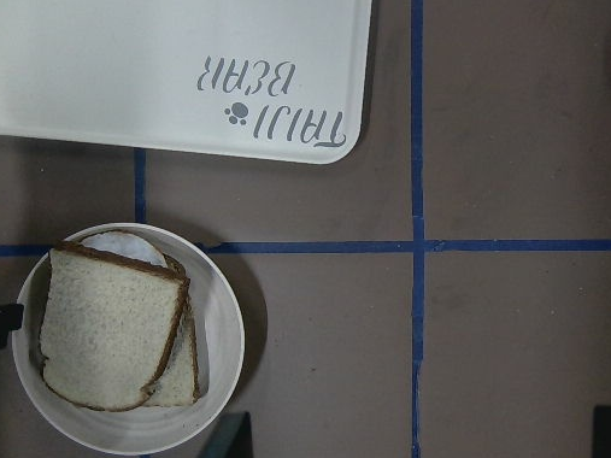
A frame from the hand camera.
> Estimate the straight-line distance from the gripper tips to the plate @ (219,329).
36.4 centimetres
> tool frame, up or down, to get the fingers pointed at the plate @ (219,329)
down
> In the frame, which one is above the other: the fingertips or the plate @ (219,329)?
the plate @ (219,329)
